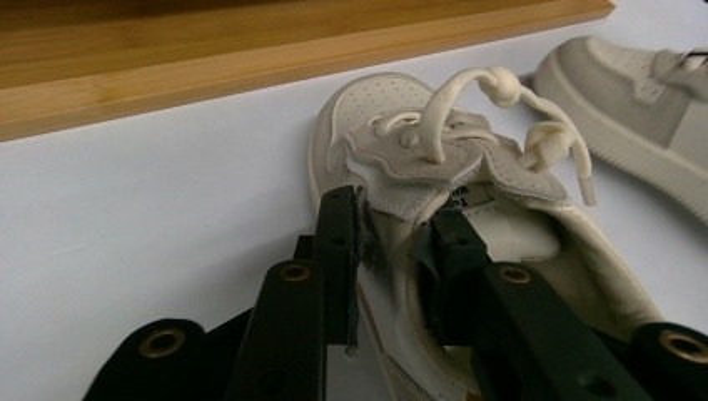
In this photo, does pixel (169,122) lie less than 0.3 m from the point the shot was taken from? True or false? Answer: True.
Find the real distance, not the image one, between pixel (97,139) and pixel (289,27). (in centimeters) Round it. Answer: It comes to 12 cm.
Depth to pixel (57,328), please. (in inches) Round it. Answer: 5 in, roughly.
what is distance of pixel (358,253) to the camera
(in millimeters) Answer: It's 92 mm away.
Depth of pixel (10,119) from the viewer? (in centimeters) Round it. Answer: Its depth is about 15 cm.
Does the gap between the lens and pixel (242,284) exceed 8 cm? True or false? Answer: True.
